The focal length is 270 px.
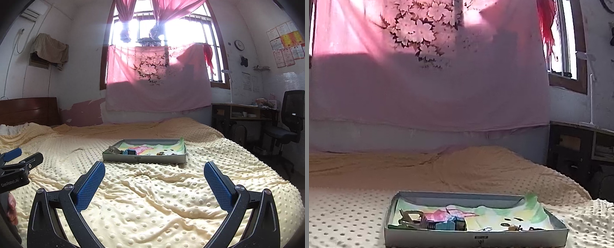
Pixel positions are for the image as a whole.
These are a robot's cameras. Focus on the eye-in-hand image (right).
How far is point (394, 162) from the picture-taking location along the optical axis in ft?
4.055

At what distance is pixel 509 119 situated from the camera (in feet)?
4.784

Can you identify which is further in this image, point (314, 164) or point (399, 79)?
point (399, 79)

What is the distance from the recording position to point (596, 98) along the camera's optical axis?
1.674 meters

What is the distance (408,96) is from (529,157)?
0.747 metres

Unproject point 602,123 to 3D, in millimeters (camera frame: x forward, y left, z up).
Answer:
(1689, -991, 66)

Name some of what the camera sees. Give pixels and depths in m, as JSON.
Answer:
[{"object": "shallow grey tray", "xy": [476, 238], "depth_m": 0.410}]

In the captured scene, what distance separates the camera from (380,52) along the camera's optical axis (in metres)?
1.326

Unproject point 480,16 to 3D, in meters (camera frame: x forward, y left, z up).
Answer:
(1.459, -0.144, 0.615)

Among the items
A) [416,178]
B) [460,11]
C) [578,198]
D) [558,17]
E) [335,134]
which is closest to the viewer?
[578,198]

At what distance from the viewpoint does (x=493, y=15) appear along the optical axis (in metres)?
1.476

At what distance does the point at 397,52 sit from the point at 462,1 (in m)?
0.496

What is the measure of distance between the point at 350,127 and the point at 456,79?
0.605 meters

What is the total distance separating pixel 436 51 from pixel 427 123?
39.2 centimetres

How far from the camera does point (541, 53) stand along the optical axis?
1.531 meters

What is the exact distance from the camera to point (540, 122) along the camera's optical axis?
1.489 metres

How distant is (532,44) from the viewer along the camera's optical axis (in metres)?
1.521

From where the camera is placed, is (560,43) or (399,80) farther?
(560,43)
